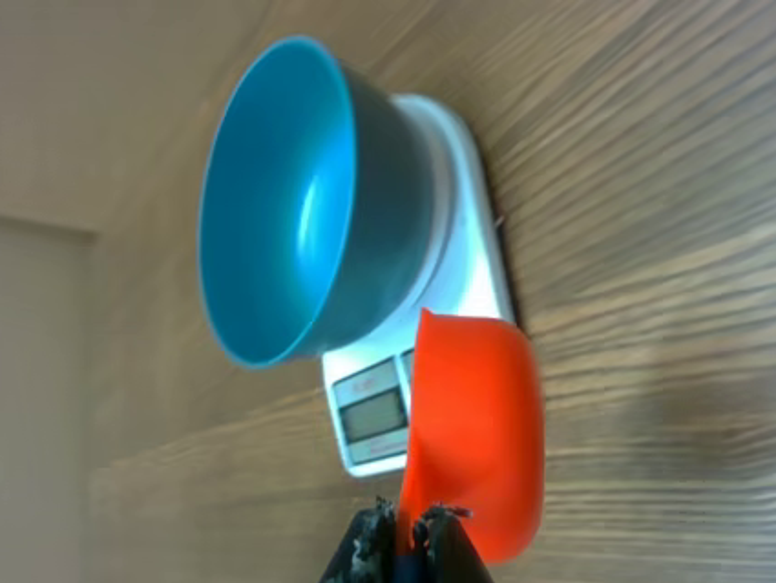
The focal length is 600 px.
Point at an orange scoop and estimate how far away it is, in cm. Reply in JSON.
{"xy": [475, 432], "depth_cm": 12.0}
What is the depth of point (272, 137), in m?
0.36
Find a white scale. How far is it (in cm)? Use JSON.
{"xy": [459, 286], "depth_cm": 31.1}
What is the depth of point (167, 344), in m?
0.69
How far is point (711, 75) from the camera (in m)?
0.24
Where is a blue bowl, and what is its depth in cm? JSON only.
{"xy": [316, 189], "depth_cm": 37.6}
